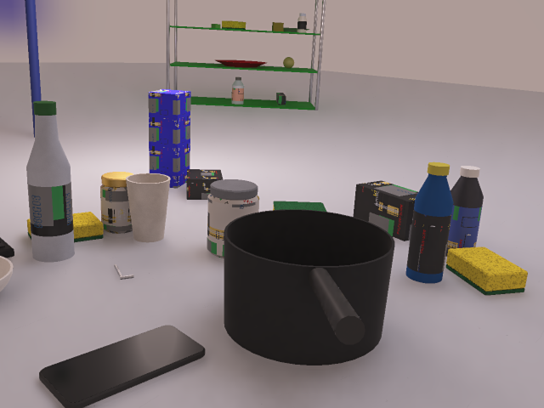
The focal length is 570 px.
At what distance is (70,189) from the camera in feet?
2.769

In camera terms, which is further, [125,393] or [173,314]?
[173,314]

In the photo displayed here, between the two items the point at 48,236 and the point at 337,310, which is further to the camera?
the point at 48,236

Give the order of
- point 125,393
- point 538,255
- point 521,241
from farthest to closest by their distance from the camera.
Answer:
point 521,241 > point 538,255 > point 125,393

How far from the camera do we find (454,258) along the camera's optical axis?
87.9 cm

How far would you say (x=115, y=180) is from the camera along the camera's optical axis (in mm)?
948

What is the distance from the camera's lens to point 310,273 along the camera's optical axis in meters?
0.575

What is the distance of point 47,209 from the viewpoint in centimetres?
82.3

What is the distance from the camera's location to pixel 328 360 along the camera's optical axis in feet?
2.021

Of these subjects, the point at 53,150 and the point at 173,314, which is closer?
the point at 173,314

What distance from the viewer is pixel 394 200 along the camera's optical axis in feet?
3.343

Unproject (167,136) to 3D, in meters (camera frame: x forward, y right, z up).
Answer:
(1.249, -0.229, 0.147)

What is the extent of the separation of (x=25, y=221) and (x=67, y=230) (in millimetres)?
212

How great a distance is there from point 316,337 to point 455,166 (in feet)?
3.927

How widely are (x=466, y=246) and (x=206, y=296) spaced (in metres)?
0.443

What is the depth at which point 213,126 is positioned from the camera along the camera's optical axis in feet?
7.069

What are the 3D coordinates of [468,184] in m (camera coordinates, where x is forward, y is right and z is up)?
(0.916, 0.315, 0.031)

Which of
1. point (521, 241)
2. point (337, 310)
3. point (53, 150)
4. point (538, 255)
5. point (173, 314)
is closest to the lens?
point (337, 310)

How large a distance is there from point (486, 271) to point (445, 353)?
20.4 cm

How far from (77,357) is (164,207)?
382 millimetres

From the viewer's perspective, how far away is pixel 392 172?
1.550 m

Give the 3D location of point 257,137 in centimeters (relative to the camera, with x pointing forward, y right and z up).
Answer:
(197.0, -5.1, 23.0)

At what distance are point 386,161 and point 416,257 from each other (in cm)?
87.2
